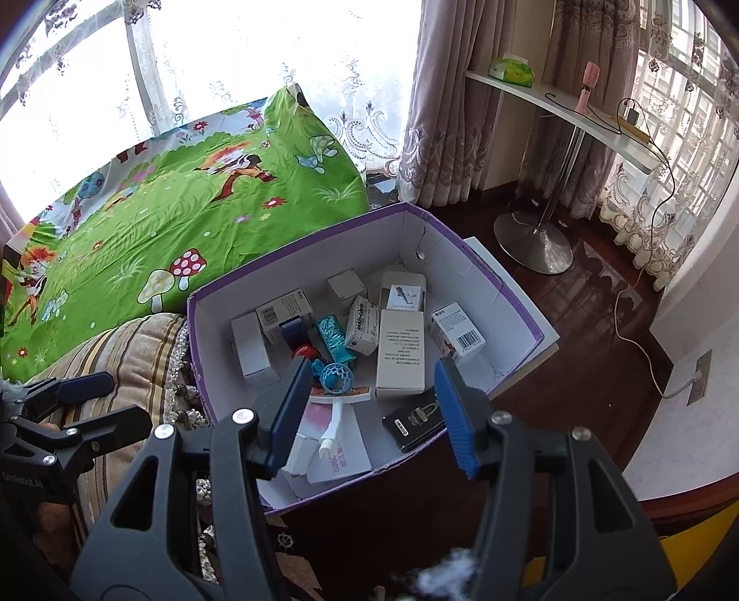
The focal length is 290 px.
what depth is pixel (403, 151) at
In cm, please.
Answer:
Around 107.9 centimetres
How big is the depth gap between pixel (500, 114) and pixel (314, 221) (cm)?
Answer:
Around 62.6 centimetres
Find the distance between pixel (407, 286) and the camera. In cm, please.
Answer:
Around 36.4 centimetres
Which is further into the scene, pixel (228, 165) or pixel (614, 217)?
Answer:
Pixel (614, 217)
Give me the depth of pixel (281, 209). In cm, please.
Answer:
Around 36.9 centimetres
